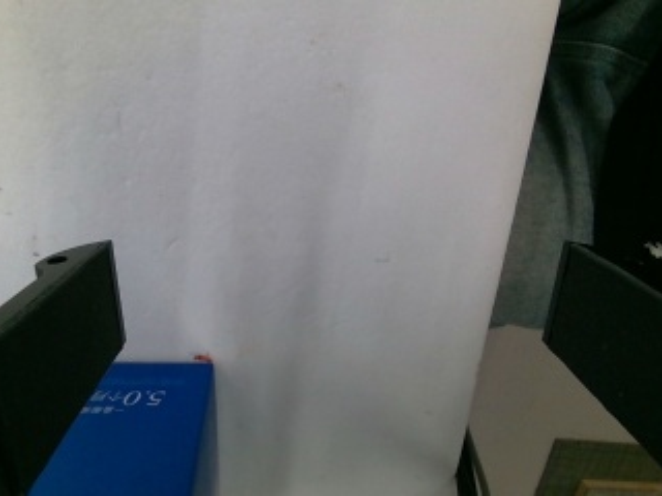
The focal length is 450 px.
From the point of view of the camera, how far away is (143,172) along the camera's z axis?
0.623ft

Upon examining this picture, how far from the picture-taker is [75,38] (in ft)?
0.556

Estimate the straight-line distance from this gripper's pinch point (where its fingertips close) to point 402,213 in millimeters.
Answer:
108

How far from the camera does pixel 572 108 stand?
1.103 ft

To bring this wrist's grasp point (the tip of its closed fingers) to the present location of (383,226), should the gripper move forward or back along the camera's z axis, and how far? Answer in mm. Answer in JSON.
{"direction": "forward", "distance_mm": 101}

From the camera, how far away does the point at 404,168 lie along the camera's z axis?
0.207 metres

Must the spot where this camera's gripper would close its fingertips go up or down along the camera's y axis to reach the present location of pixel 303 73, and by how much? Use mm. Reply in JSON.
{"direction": "up", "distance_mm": 81}

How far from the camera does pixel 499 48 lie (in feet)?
0.645

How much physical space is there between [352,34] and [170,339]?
164 mm

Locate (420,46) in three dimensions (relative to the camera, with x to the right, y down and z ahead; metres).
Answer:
(0.037, -0.085, 0.191)

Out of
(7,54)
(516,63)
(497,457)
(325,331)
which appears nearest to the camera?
(7,54)

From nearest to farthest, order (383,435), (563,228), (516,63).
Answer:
(516,63) → (383,435) → (563,228)

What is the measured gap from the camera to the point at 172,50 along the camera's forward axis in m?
0.177

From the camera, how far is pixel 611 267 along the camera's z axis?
0.086 meters

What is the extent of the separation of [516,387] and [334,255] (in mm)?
1072

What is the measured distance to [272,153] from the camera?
0.644 feet

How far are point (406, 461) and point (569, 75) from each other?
0.936ft

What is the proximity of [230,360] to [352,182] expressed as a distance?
108mm

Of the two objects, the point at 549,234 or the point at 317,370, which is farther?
the point at 549,234

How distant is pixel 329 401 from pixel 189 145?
151mm

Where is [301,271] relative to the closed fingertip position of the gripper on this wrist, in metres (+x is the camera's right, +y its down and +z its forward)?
(-0.015, 0.004, 0.102)

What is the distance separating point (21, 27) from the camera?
16.5cm

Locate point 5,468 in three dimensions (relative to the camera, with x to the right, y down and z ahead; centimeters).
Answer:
(-4.5, 3.1, 5.8)

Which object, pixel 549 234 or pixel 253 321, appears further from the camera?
pixel 549 234

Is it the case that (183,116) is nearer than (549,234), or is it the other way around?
(183,116)

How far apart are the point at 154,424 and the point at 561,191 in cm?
31.1

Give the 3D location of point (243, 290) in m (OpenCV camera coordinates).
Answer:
(-0.043, 0.021, 0.215)
